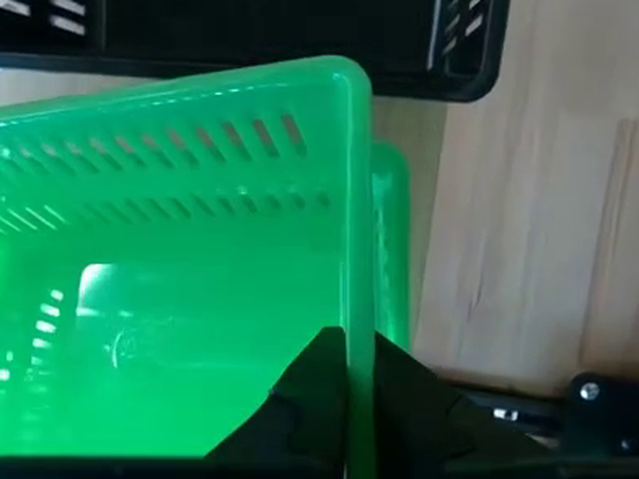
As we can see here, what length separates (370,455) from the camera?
0.09 meters

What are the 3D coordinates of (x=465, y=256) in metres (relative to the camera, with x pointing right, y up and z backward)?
(0.091, -0.011, -0.333)

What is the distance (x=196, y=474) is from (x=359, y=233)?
6.8cm

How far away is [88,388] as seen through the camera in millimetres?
176

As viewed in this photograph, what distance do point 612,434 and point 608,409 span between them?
0.01 meters

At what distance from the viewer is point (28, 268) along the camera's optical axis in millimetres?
193

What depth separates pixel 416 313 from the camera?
342 millimetres

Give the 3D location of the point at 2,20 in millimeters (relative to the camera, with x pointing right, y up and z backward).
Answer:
(-101, 70, -168)

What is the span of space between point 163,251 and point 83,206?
0.099 feet

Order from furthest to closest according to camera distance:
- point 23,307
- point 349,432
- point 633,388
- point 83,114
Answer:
point 633,388
point 23,307
point 83,114
point 349,432

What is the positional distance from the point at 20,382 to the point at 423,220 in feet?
0.78

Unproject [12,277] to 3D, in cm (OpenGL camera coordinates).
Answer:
(-11.5, -1.4, -19.3)

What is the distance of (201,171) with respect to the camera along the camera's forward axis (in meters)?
0.15

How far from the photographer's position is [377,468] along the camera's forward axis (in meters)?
0.08

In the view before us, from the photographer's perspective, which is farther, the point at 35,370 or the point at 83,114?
the point at 35,370

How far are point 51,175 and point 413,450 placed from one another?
0.14 meters

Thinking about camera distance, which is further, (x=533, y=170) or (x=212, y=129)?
(x=533, y=170)

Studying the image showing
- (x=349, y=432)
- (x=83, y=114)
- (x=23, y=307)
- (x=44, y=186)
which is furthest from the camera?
(x=23, y=307)

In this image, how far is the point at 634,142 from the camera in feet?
1.02

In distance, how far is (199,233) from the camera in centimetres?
17.7

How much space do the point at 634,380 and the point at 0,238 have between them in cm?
33.1

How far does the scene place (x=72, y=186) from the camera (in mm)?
165

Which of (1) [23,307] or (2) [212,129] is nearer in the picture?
(2) [212,129]
